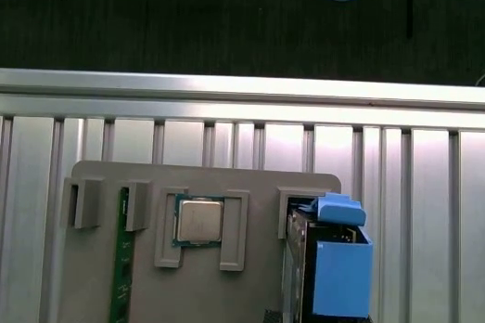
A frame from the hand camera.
Please report the distance between the lens and the processor chip. Answer in a sentence.

The z-distance from the camera to the processor chip is 26.6 cm.

Width of the processor chip please. Answer in a sentence.

A grasp on the processor chip requires a jaw opening of about 3.2 cm.

